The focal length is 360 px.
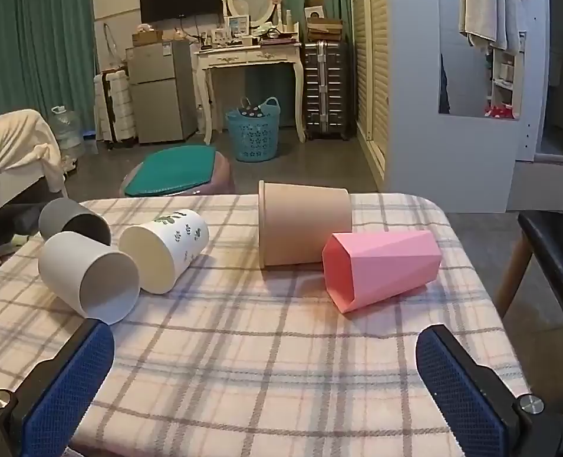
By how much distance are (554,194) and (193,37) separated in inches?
107.46

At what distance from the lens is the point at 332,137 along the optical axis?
2.573m

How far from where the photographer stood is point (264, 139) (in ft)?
7.011

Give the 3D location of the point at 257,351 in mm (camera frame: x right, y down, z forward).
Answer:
(-18, 97, 274)

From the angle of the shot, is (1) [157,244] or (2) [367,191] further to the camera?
(2) [367,191]

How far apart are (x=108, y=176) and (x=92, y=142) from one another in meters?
1.034

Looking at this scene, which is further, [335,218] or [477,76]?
[477,76]

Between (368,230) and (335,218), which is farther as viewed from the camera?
(368,230)

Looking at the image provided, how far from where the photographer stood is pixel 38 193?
1663 millimetres

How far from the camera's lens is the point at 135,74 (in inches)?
96.61

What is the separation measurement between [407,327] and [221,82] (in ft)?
8.865

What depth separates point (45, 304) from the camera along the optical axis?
32.4 cm

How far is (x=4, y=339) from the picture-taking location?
273 millimetres

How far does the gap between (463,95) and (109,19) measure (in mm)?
2919

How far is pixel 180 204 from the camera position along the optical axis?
1.704 ft

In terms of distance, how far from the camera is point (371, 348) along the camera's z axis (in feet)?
0.876

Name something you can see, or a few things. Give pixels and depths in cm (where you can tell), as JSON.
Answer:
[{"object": "wide cup", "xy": [302, 222], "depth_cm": 33.2}, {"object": "dark cup", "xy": [72, 222], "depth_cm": 35.2}, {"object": "table", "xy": [208, 353], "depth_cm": 27.4}, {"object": "faceted cup", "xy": [377, 270], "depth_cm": 28.4}, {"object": "leaf-printed cup", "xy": [164, 250], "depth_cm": 31.5}, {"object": "white cup", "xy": [89, 275]}]

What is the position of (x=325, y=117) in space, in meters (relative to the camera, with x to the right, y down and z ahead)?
(0.309, -0.774, 2.448)
